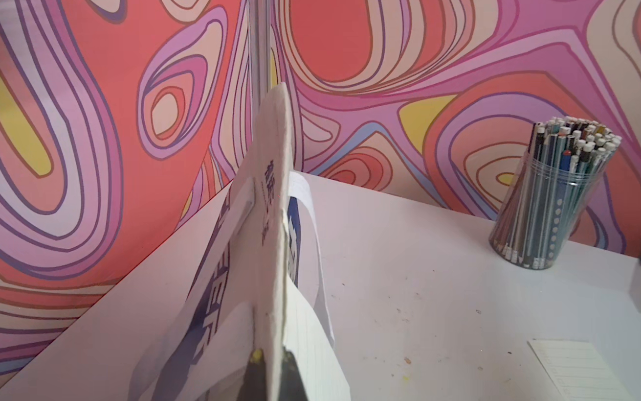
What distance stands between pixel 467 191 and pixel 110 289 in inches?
25.10

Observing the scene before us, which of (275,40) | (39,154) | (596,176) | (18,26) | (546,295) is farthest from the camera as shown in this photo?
(275,40)

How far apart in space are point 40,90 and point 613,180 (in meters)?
0.802

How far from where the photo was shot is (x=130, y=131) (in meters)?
0.423

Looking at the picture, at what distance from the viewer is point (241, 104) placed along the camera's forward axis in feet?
2.177

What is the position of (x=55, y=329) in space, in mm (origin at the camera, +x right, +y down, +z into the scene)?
(-338, 155, 377)

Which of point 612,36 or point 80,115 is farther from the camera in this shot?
point 612,36

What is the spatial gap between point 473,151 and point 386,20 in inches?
10.35

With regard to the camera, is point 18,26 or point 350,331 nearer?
point 18,26

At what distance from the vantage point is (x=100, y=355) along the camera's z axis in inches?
13.91

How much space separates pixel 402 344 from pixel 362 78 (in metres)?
0.432

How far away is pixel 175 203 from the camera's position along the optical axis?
0.541 metres

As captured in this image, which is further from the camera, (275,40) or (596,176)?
(275,40)

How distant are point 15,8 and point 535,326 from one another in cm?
66.1

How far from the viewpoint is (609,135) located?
46.2 centimetres

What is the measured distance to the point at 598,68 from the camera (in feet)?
1.719

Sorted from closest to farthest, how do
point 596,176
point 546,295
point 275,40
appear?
point 596,176 < point 546,295 < point 275,40

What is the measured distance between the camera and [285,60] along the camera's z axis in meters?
0.662

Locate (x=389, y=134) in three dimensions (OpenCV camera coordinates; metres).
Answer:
(0.129, -0.122, 0.668)

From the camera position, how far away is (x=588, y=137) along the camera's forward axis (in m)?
0.450

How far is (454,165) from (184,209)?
0.505 metres

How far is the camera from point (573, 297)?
0.503 m

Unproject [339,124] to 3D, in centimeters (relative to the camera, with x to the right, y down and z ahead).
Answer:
(3.4, -14.9, 69.1)
